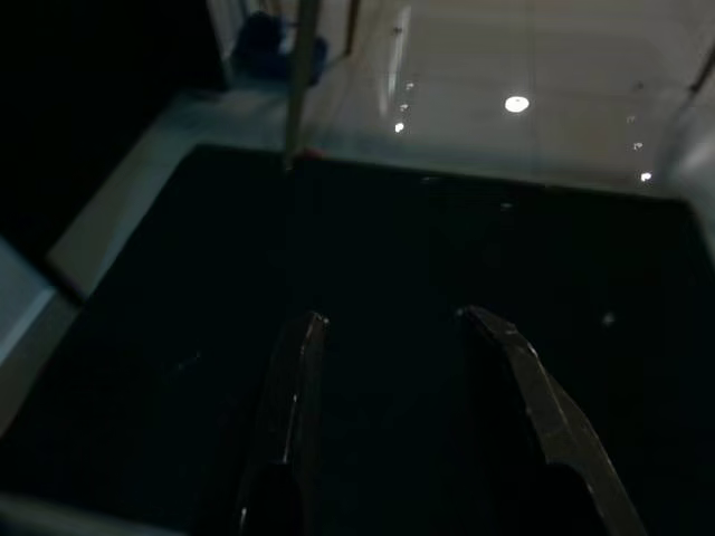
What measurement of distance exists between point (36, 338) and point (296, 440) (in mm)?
970

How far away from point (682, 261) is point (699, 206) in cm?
19.8

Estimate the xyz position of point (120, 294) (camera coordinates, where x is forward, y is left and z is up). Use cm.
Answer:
(93.8, 49.3, -5.8)

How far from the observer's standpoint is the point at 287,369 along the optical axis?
81mm

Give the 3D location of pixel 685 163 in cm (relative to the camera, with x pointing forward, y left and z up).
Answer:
(116.8, -82.3, 26.0)

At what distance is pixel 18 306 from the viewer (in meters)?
0.810

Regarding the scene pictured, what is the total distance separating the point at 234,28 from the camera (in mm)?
1347

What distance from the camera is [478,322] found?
0.095 meters

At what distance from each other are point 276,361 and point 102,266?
1046 mm

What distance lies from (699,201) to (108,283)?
1.342 meters

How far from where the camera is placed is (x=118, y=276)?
962mm

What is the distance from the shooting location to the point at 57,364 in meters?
0.854

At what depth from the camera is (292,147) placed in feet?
3.644

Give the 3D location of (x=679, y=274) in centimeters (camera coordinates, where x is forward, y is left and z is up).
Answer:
(95.4, -66.2, -1.7)

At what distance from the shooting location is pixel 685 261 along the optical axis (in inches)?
38.37

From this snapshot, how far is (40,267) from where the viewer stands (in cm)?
82.9
